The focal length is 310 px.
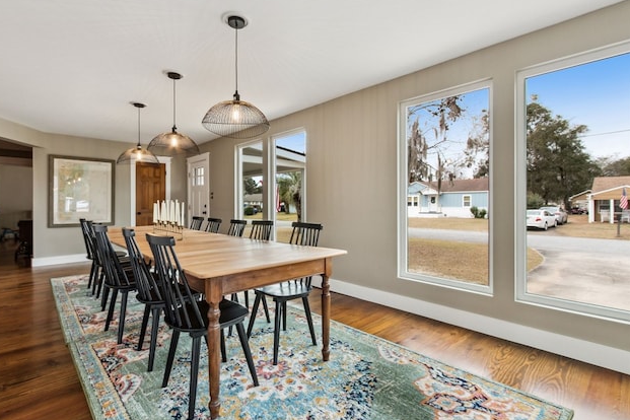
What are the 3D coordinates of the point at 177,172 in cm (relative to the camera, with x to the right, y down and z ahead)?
(-322, -86, 715)

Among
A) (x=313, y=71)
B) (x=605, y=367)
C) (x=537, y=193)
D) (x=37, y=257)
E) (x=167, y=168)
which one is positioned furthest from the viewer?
(x=167, y=168)

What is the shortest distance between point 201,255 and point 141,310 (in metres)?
1.68

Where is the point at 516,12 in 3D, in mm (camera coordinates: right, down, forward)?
(1431, -1400, 2198)

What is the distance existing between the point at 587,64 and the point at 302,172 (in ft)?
10.3

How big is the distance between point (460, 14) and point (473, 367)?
8.20 feet

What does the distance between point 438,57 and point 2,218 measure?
1189cm

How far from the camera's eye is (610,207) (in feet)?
7.55

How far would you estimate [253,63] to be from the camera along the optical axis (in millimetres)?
2908

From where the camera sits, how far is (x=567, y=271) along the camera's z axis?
248 centimetres

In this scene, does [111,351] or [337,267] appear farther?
[337,267]

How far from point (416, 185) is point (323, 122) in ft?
5.08

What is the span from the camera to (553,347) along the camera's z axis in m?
2.38

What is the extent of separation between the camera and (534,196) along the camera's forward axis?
8.45 ft

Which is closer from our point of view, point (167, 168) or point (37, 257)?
point (37, 257)

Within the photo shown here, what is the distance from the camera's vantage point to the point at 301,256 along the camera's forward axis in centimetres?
213

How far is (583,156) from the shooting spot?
2.40 m

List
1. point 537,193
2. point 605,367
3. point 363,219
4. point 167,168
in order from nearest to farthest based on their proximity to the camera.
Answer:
point 605,367 < point 537,193 < point 363,219 < point 167,168

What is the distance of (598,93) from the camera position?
233 centimetres

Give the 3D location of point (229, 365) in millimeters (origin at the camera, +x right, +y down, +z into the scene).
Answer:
(-590, 1075, 2124)

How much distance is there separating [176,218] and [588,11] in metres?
3.99

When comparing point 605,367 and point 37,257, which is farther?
point 37,257

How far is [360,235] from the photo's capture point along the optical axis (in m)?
3.74
